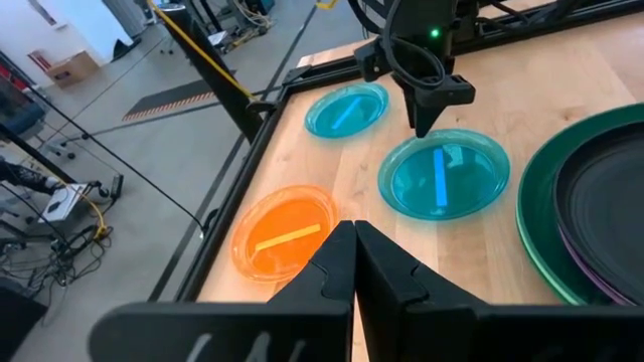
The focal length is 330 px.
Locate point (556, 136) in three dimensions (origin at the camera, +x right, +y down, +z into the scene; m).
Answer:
(0.233, -0.049, 0.325)

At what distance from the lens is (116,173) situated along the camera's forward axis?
290.3 cm

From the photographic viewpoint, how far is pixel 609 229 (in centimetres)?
25.9

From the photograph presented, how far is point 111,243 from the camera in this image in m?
2.240

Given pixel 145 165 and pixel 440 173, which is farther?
pixel 145 165

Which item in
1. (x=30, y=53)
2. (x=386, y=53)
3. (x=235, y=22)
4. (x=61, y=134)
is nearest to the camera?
(x=386, y=53)

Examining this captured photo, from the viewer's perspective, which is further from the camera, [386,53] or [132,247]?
[132,247]

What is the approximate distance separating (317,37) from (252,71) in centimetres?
77.2

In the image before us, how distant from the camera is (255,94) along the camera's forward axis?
118.21 inches

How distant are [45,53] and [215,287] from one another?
7.241 meters

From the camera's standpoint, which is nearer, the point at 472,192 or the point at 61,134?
the point at 472,192

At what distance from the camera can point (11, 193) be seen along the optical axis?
2793 mm

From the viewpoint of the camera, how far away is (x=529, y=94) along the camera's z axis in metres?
0.458

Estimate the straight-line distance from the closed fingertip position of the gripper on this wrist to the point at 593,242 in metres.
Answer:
0.251

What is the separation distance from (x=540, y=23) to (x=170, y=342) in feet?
2.227

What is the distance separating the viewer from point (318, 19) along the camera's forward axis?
378.5cm

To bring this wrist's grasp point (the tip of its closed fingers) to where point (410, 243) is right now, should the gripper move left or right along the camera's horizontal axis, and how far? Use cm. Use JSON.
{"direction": "right", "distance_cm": 8.6}

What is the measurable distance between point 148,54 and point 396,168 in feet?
20.563

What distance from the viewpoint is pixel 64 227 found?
8.156 feet

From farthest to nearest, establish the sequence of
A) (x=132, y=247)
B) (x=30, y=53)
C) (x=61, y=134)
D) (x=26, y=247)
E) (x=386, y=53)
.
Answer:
(x=30, y=53) > (x=61, y=134) > (x=26, y=247) > (x=132, y=247) > (x=386, y=53)

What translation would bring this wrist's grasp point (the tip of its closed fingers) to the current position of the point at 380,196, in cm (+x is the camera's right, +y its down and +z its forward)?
(6.4, -0.3, 32.1)

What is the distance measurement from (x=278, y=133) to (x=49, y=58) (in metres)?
7.074

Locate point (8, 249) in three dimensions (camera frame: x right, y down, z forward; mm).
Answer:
(-2499, 517, 2552)

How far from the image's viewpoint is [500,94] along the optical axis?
0.478 m

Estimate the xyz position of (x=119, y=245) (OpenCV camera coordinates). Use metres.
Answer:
(-1.397, 0.417, 2.195)

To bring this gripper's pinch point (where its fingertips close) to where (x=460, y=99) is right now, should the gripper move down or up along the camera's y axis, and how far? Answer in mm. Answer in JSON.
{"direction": "up", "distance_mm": 106}

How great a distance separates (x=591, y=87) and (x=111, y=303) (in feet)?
7.407
